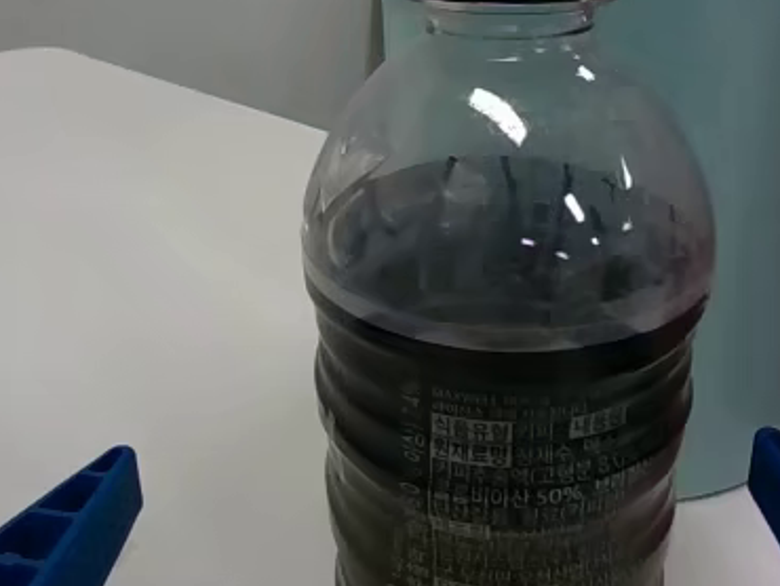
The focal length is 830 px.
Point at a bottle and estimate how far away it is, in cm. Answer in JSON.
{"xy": [507, 279], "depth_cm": 11.1}
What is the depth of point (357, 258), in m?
0.119
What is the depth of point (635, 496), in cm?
13.2
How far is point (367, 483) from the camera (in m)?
0.136
